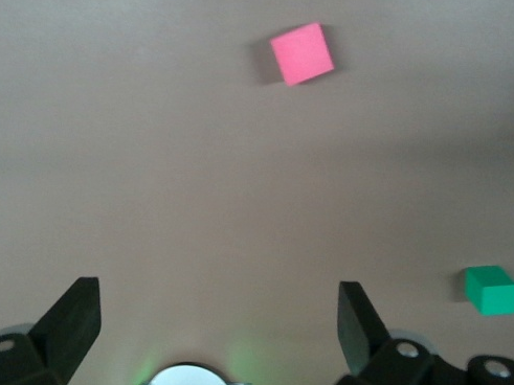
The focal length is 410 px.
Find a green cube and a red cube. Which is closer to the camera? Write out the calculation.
Green cube: pixel (489, 290), depth ≈ 57.9 cm
Red cube: pixel (302, 54), depth ≈ 48.5 cm
Compare the depths: 48.5 < 57.9
Closer to the camera: red cube
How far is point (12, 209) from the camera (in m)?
0.626
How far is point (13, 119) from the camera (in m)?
0.584
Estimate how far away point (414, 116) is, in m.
0.561
